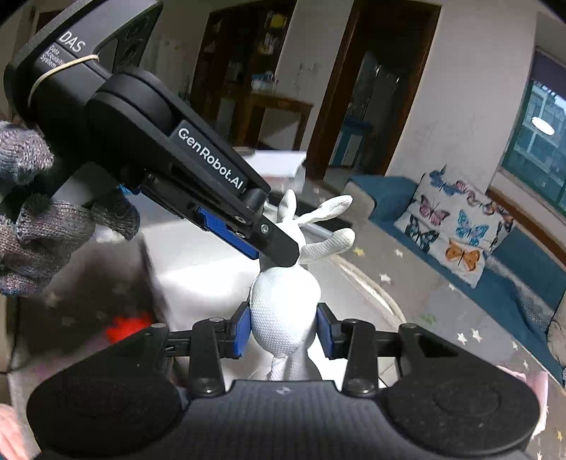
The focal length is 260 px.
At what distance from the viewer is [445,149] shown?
1573 mm

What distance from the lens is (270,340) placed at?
5.02 inches

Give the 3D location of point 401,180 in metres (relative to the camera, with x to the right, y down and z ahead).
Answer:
(0.770, -0.418, 1.556)

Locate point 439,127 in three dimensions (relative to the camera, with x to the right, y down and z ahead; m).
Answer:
(1.157, -0.868, 1.548)

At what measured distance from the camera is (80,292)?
0.814 feet

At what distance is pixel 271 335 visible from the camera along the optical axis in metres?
0.127

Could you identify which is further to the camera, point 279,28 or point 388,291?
point 279,28

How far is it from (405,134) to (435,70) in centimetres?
60.0

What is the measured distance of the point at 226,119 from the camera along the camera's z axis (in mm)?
3678

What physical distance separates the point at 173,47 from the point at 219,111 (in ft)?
4.755

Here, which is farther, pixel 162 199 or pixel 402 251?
pixel 402 251

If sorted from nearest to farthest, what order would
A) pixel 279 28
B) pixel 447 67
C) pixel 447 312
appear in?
1. pixel 447 312
2. pixel 447 67
3. pixel 279 28

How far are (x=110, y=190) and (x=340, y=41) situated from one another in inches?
104.62

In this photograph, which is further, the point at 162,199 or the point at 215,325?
the point at 162,199

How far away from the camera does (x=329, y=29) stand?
1.896 meters

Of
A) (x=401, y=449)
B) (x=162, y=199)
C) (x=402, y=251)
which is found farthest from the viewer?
(x=402, y=251)

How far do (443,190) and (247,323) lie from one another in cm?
163.3

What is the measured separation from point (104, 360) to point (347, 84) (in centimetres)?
272.7

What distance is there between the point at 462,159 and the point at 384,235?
1.523 metres

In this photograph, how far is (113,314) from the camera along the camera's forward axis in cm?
24.5

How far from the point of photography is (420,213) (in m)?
1.410

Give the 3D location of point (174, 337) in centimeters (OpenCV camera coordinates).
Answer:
(-3.9, 3.4, 8.7)

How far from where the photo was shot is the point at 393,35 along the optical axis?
2411 mm
